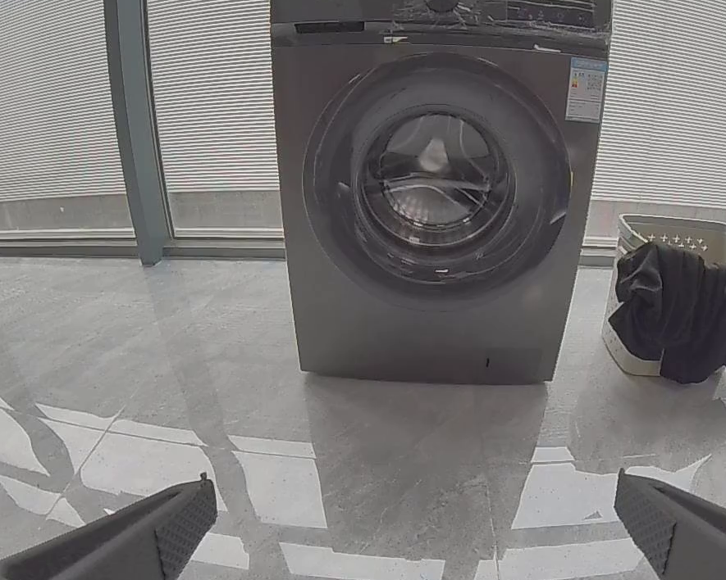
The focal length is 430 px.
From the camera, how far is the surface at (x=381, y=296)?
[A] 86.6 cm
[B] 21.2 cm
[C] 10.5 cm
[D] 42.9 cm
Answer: [A]
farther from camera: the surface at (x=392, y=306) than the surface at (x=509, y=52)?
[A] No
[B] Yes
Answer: [B]
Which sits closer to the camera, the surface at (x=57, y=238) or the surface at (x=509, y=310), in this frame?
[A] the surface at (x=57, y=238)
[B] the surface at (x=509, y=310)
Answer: [B]
